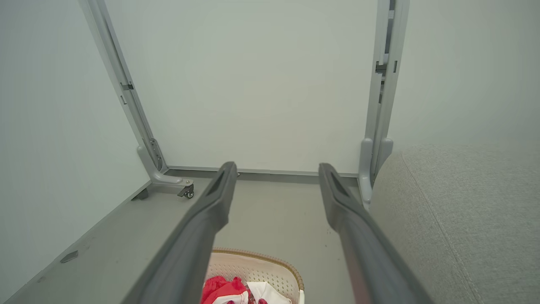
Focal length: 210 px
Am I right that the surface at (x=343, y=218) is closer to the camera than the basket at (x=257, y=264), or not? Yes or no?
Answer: Yes
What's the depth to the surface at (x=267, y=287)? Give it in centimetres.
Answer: 49.2 centimetres
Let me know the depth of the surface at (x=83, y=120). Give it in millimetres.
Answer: 679 millimetres
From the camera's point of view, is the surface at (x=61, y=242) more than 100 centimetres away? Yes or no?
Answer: No
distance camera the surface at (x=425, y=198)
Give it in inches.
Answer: 13.6 inches
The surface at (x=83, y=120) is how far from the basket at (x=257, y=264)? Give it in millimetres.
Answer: 731 millimetres
